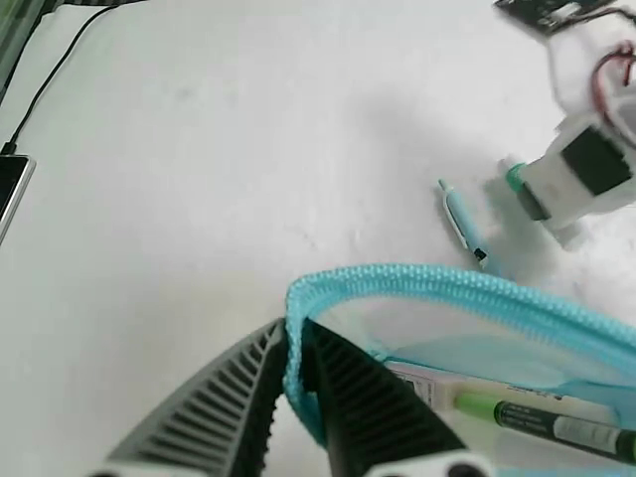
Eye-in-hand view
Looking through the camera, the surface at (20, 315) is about 0.32 m away.
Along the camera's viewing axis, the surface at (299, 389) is 0.12 m out.
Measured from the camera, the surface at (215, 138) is 0.32 m away.
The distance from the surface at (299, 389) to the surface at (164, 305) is 0.21 m.
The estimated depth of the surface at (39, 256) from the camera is 0.32 m.
